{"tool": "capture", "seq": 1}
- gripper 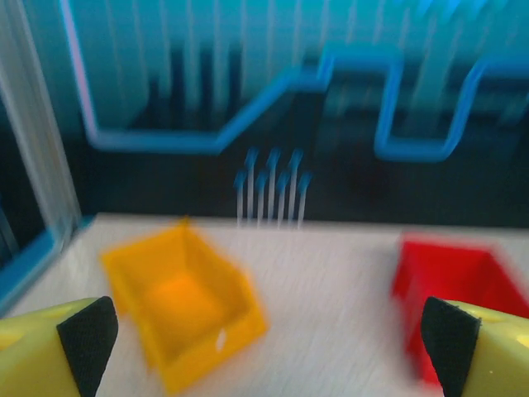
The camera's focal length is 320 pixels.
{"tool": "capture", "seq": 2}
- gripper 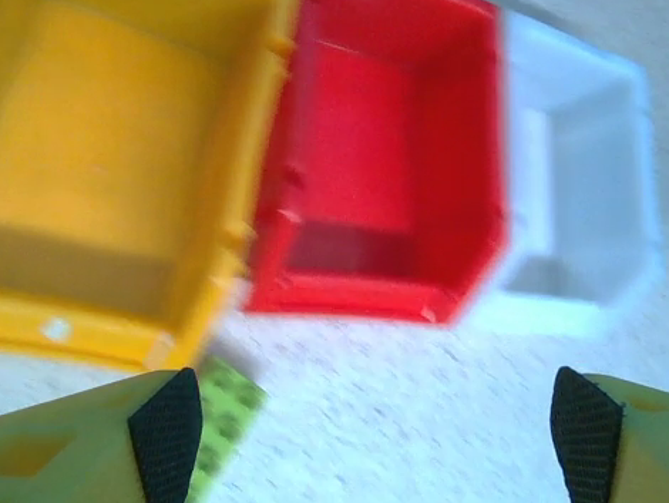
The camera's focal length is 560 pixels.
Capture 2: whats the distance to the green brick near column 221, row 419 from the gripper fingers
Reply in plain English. The gap from the gripper tips to the green brick near column 221, row 419 is around 19.0 centimetres.
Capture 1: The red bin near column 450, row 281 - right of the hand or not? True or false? true
